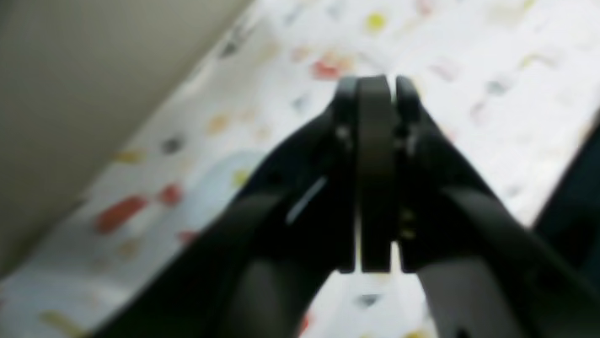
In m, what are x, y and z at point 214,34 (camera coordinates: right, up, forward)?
(-0.039, 0.062, 0.216)

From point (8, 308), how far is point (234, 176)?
0.309 ft

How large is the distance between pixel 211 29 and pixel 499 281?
0.621ft

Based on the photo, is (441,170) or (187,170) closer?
(441,170)

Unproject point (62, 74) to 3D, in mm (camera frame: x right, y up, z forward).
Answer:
(-106, 44, 225)

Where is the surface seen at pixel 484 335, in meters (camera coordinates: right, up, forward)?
(0.028, -0.025, 0.068)

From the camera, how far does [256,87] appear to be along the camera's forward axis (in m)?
0.210

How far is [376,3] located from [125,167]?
0.134 meters

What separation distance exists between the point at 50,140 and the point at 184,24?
0.078m

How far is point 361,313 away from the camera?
0.196m

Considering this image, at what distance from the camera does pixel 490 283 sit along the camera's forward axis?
2.52 inches

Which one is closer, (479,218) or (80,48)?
(479,218)

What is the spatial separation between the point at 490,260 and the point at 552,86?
0.168 meters

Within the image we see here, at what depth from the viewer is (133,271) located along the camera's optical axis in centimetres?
20.4

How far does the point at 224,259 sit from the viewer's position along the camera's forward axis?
0.070 meters

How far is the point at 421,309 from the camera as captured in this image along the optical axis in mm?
193

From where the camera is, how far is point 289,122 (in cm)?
20.9

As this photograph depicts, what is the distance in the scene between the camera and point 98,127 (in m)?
0.219

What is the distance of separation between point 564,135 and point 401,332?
0.373 ft

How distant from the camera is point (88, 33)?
0.227 metres

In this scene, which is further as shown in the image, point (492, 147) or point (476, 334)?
point (492, 147)
